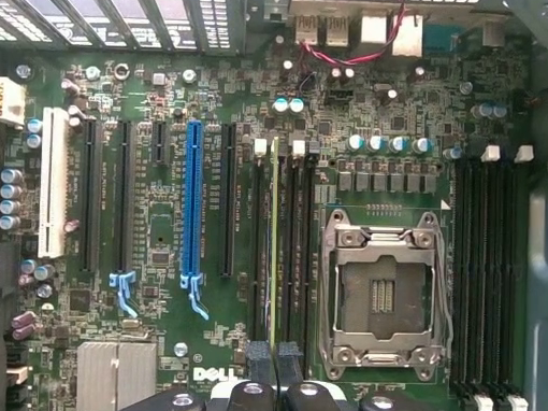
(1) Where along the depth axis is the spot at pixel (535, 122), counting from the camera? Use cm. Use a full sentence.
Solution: The distance from the camera to the spot at pixel (535, 122) is 26.5 cm.
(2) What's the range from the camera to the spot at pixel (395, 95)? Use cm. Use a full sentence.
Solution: The spot at pixel (395, 95) has a depth from the camera of 25.0 cm.
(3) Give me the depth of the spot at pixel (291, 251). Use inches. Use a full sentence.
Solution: The spot at pixel (291, 251) has a depth from the camera of 10.1 in.
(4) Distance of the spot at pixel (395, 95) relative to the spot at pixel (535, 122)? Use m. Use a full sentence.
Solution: The spot at pixel (535, 122) and the spot at pixel (395, 95) sit about 0.091 m from each other.
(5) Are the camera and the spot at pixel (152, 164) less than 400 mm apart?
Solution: Yes.
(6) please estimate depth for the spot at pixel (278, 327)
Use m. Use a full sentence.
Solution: The distance between the lens and the spot at pixel (278, 327) is 0.255 m.
